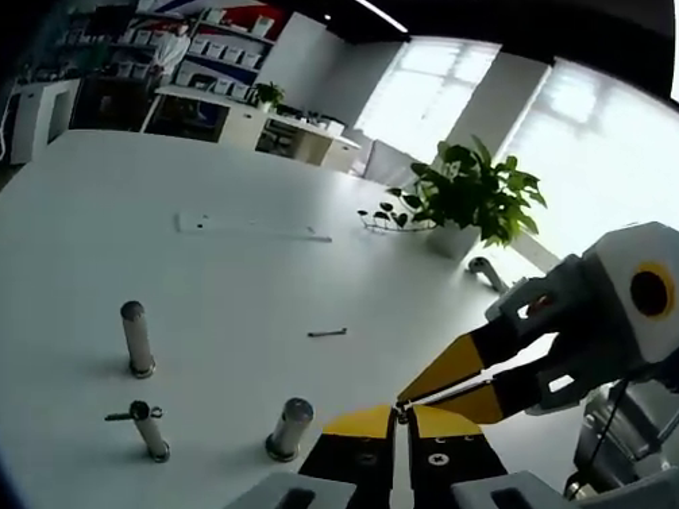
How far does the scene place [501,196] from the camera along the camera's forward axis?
2.209 feet

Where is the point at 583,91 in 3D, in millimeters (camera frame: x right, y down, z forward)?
(2176, -1684, 1628)

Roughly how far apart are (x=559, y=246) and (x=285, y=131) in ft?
12.15

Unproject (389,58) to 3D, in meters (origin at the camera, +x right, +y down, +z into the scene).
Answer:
(0.617, -3.139, 3.733)

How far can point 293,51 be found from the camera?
4187 millimetres

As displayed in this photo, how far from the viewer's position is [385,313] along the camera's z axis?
410mm

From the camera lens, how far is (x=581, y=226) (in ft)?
5.62

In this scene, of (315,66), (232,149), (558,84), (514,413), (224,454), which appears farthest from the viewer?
(315,66)

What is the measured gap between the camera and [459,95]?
2768 millimetres

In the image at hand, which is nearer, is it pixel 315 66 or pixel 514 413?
pixel 514 413

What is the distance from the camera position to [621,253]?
0.08 m

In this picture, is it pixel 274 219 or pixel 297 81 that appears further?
pixel 297 81

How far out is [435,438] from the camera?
0.07 m

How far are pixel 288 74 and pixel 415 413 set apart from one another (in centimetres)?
552.5

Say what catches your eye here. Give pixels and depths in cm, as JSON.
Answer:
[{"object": "potted plant", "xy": [471, 195], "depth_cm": 69.7}, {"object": "power strip", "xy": [253, 228], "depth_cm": 47.3}, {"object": "loose cotter pin", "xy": [330, 334], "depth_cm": 32.7}]

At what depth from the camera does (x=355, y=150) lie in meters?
3.25

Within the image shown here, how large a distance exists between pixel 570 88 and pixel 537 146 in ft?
2.63

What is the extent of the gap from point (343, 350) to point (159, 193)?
1.397ft
